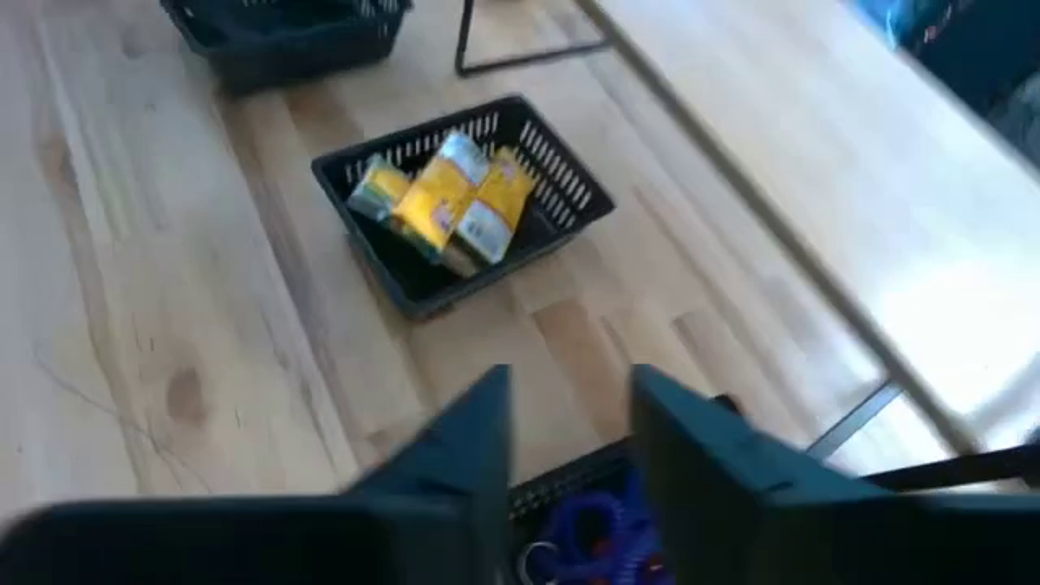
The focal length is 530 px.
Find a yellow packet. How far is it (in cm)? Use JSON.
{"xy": [485, 229], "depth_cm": 32.4}
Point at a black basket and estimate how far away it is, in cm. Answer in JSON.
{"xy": [569, 202], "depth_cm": 36.9}
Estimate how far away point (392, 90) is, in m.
0.418
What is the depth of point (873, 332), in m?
0.223
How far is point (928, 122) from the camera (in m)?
0.310
